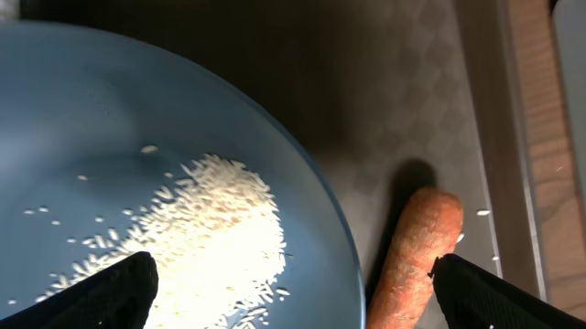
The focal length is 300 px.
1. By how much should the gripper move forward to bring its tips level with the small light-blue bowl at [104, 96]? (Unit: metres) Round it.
About 0.05 metres.
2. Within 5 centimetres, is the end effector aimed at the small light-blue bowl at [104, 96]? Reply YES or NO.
NO.
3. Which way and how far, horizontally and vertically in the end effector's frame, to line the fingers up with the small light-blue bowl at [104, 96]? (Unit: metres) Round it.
Left: 0.08 metres, up: 0.04 metres.
